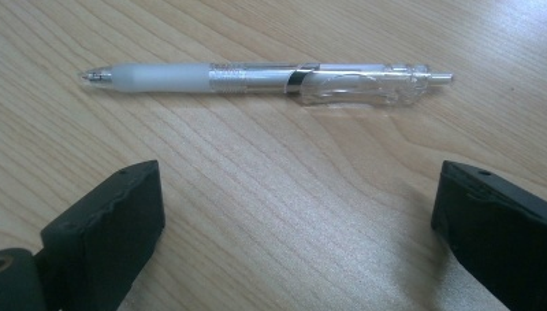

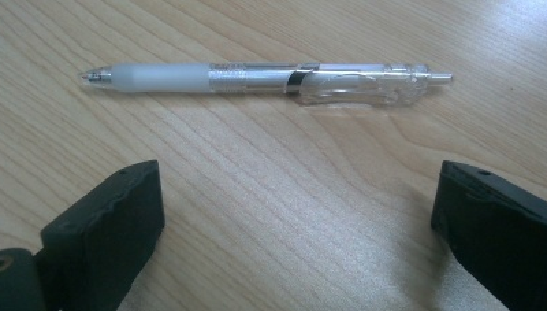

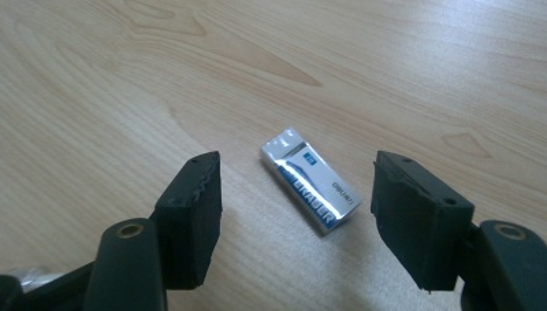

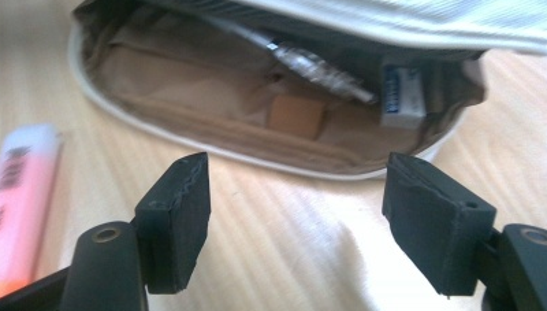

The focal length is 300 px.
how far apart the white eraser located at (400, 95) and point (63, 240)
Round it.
18 cm.
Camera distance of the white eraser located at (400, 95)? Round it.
15 cm.
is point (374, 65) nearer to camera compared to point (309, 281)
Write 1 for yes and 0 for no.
0
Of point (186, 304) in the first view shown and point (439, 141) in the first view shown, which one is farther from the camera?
Point (439, 141) in the first view shown.
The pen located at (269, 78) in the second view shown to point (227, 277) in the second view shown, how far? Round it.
7 cm.
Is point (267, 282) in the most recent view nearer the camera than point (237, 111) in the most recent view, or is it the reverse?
Point (267, 282) in the most recent view.
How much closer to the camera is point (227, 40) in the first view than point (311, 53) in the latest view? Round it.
3 cm.
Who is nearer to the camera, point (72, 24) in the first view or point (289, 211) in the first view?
Point (289, 211) in the first view.
